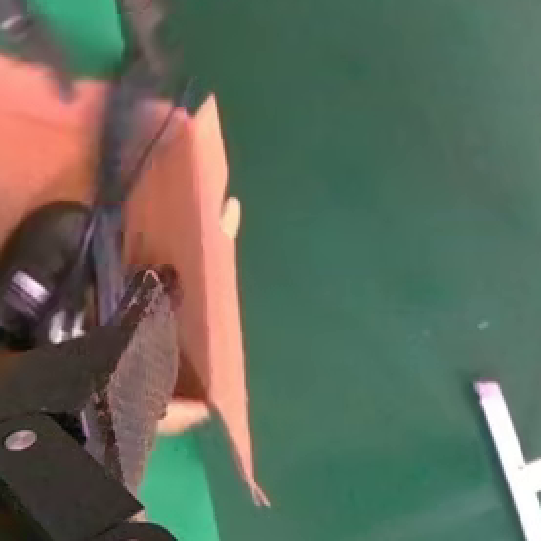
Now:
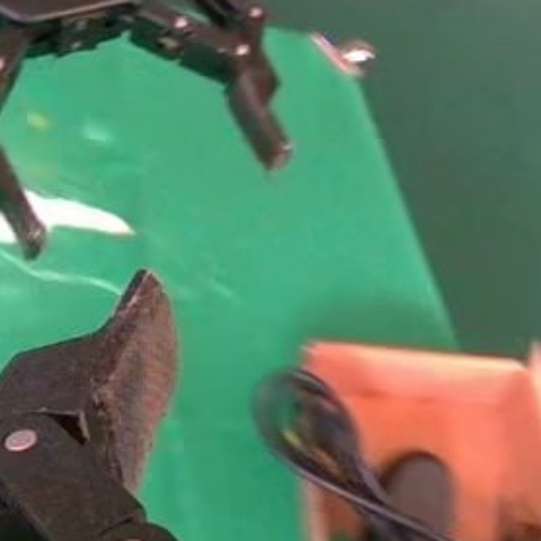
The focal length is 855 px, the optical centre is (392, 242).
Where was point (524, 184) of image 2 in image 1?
out of view
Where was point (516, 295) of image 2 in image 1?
[255, 95]
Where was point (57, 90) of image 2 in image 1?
out of view
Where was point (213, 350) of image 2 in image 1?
out of view
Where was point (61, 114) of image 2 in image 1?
out of view
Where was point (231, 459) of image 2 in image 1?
out of view
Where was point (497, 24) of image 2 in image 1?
out of view
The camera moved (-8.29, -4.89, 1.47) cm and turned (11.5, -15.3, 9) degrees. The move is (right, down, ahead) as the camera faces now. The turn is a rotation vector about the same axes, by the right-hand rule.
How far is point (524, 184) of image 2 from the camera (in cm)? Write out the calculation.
In image 1: out of view, so can't triangulate
Depth ≈ 217.8 cm
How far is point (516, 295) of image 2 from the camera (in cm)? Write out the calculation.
In image 1: (255, 95)
Lens distortion: small
With the camera's turn undone = (255, 95) rotated by (-11.5, 15.3, -9) degrees = (477, 274)
Parallax in x = 477 − 516 = -39 px
Pixels from centre = 477 − 392 = 85 px
Depth = (focal length × move right − pixels from centre × move ahead) / parallax = (855 × (-8.29) − 85 × 1.47) / (-39) = (-7087.95 − 124.95) / (-39) = -7212.9 / (-39) = 184.9 cm
